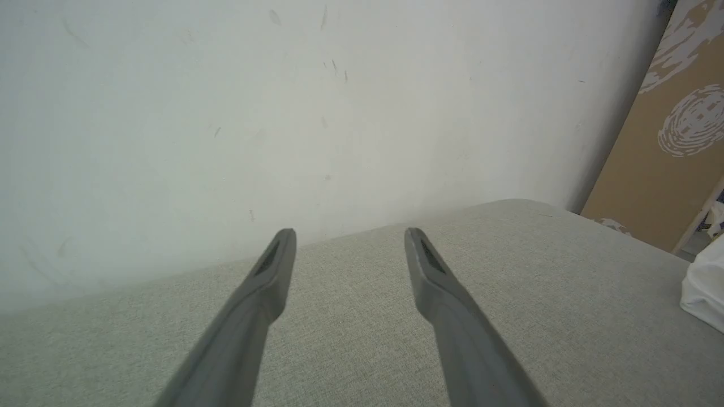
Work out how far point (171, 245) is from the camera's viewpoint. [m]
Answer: About 0.383 meters.
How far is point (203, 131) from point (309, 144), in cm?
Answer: Estimated: 14.2 centimeters.
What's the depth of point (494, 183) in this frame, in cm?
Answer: Somewhere near 67.5 centimeters.
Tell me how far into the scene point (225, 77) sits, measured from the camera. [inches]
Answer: 13.4 inches.
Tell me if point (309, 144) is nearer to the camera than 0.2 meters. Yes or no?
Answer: no
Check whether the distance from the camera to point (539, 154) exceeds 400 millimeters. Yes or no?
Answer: yes
